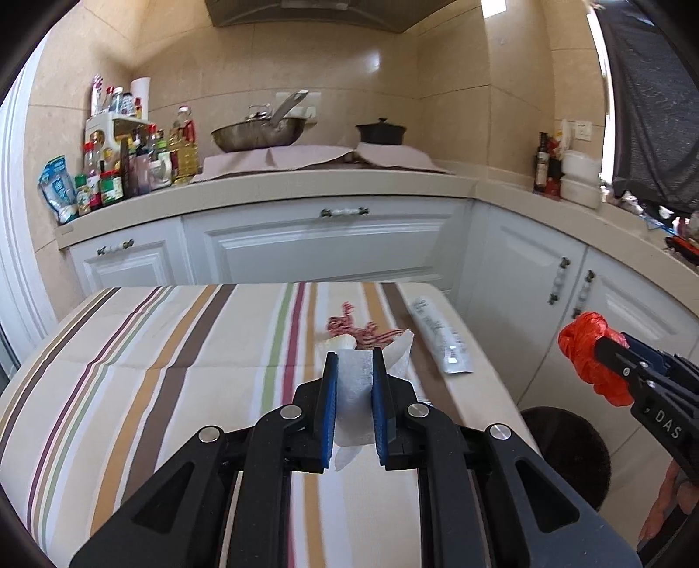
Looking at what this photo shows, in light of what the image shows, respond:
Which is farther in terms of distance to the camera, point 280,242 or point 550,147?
point 550,147

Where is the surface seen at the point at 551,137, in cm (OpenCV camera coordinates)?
(73.7, -58.2, 66.5)

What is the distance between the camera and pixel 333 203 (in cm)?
61.3

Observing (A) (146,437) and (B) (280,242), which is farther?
(B) (280,242)

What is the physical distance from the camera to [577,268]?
1.443 ft

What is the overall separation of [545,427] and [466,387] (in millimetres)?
340

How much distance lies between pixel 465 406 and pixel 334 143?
1.123m

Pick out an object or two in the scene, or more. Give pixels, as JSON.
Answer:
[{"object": "dark bin", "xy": [568, 450]}]

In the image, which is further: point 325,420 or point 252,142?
point 252,142

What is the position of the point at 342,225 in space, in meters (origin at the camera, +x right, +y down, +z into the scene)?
(-0.028, -0.169, 0.651)

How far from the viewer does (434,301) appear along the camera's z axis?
416mm

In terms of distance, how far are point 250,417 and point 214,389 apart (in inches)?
2.27

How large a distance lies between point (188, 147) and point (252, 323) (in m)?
0.730

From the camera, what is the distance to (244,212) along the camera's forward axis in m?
0.557

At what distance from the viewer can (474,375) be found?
0.891 feet

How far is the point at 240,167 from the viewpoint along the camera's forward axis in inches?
24.09

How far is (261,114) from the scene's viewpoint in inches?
25.63

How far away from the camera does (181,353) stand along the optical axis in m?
0.285
